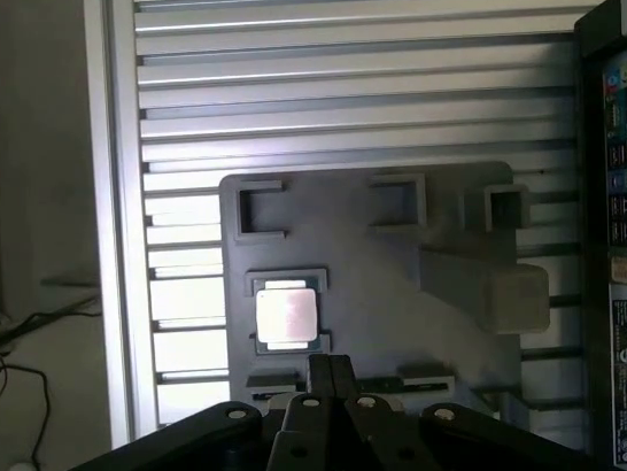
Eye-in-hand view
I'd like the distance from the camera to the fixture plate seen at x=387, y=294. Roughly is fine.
Around 33 centimeters.
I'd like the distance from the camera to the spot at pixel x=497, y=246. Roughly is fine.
Around 33 centimeters.
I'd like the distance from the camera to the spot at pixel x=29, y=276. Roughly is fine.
Around 111 centimeters.
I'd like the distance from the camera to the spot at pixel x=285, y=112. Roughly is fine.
Around 33 centimeters.
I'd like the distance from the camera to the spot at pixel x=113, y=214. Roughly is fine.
Around 32 centimeters.
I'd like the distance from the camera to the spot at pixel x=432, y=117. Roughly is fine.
Around 33 centimeters.
